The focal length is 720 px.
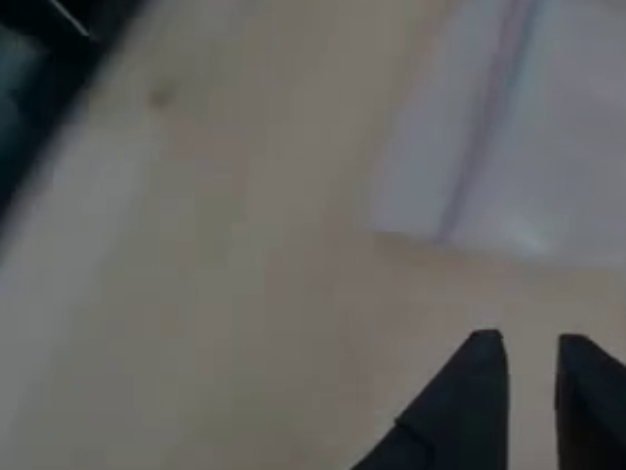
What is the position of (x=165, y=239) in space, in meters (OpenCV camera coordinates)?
(-0.039, 0.001, 0.210)

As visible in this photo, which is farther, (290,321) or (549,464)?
(290,321)

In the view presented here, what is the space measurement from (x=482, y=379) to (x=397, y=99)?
0.453ft

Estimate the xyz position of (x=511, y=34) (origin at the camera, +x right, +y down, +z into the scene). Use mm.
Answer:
(59, -59, 208)

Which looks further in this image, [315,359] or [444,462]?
[315,359]

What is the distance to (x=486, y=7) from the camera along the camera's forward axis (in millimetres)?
215

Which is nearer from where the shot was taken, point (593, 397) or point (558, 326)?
point (593, 397)

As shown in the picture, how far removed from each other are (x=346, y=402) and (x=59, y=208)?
106 millimetres

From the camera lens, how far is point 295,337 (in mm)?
186

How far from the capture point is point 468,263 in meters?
0.181

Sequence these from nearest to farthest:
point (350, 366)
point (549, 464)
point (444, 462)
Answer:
point (444, 462), point (549, 464), point (350, 366)

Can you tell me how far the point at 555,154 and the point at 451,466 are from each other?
0.140 m

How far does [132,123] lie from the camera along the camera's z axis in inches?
9.16

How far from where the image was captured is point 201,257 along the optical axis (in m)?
0.204

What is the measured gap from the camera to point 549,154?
187 mm

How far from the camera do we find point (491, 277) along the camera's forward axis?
0.177 meters

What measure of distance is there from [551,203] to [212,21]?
0.416 ft

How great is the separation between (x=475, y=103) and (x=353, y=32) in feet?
0.157

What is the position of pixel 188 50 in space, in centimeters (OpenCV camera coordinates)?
(-3.8, -5.8, 24.0)

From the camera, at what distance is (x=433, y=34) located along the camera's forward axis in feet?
0.710

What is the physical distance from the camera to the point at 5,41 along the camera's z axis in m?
0.246

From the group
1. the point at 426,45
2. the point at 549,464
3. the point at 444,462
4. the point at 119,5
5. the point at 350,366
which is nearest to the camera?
the point at 444,462

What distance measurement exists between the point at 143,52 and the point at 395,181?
9.9cm
